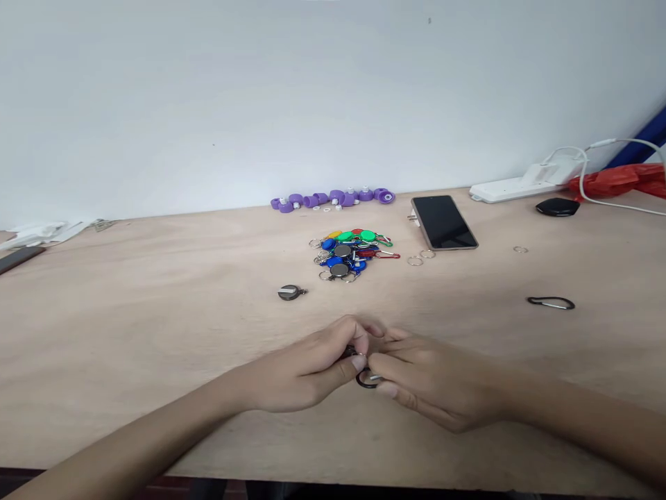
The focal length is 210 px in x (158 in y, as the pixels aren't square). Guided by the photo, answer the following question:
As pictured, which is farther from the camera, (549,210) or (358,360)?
(549,210)

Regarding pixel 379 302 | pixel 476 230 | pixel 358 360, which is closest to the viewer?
pixel 358 360

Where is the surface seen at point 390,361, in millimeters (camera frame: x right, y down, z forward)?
(50, 128, 191)

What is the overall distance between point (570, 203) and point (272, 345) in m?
0.621

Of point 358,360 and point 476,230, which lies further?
point 476,230

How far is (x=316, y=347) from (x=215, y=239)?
41.4 centimetres

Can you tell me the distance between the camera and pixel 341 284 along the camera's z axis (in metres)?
0.345

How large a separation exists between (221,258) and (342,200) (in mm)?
330

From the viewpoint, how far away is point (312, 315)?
304 mm

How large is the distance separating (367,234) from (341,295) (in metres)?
0.166

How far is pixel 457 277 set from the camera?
336 mm

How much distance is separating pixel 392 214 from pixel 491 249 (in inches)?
8.23

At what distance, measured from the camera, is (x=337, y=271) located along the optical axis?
1.156 ft

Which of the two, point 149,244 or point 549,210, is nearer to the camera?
point 549,210

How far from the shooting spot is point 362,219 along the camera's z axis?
0.493 meters

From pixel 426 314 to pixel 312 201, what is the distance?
41.9 cm

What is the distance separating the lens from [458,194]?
0.562 metres

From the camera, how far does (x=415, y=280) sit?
340 mm

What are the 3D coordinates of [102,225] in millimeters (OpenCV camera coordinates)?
(-708, -100, 620)

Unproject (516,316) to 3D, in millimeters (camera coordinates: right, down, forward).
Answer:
(228, 110, 283)

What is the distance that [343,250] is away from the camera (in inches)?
14.28

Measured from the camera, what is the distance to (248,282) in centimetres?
36.5

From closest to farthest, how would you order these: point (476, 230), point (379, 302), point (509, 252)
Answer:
point (379, 302)
point (509, 252)
point (476, 230)
